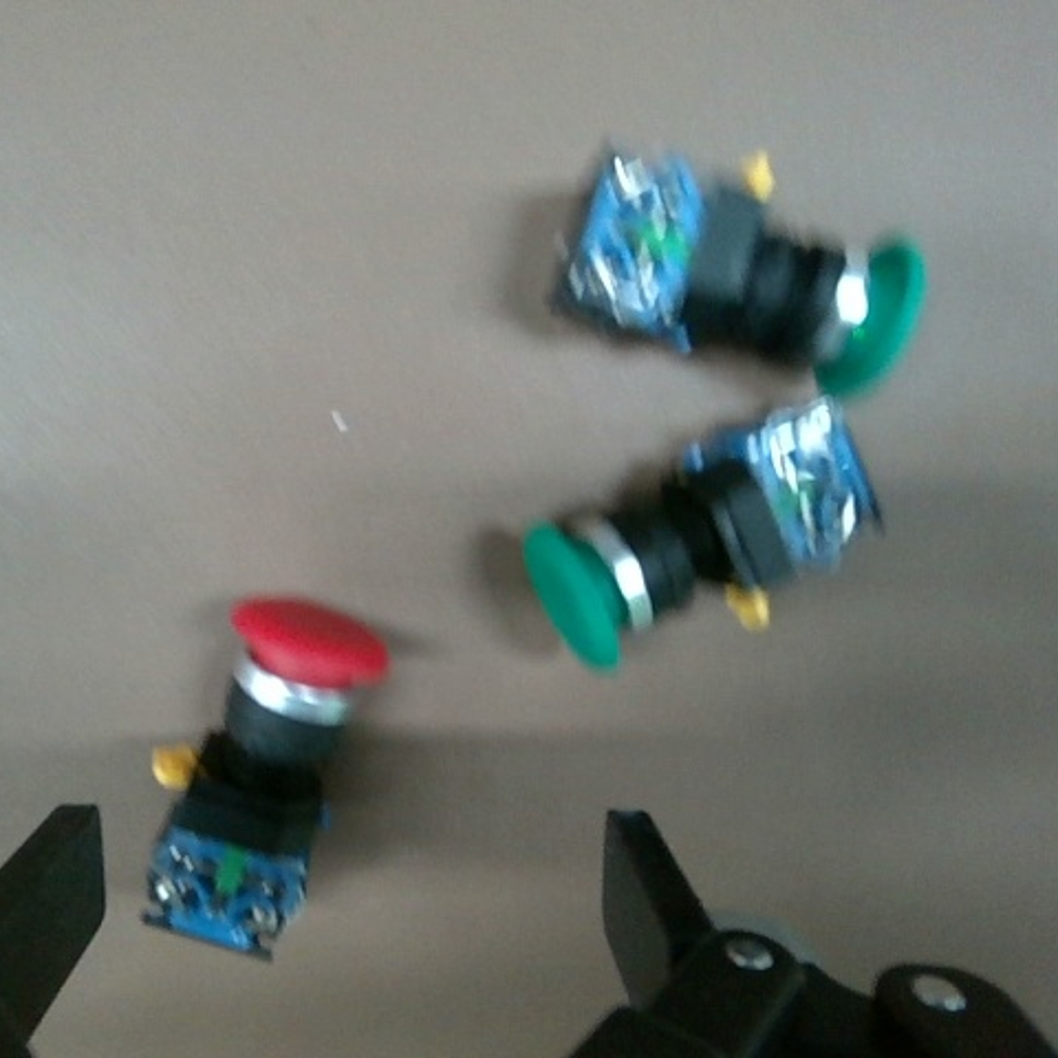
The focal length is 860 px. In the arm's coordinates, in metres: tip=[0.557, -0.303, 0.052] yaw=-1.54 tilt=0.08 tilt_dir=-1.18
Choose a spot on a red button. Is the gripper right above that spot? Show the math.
Red button: at (274, 752)
Going straight down, the gripper lands at: (351, 764)
Offset right in the image ≈ -0.017 m
Offset up in the image ≈ 0.014 m
Image right, in the arm's axes = (cos(yaw), sin(yaw)) = (cos(-1.54), sin(-1.54)) = (0.031, -1.000)
Image up, in the arm's axes = (-sin(yaw), cos(yaw)) = (1.000, 0.031)
Move = offset right × image right + offset up × image up = -0.017 × (0.031, -1.000) + 0.014 × (1.000, 0.031) = (0.013, 0.017) m
Target = tip + move = (0.557, -0.303) + (0.013, 0.017) = (0.570, -0.286) m
Length of the move = √(0.013² + 0.017²) = 0.021 m
Lined up (within 0.02 m)? 0.021 ≥ 0.02, so no
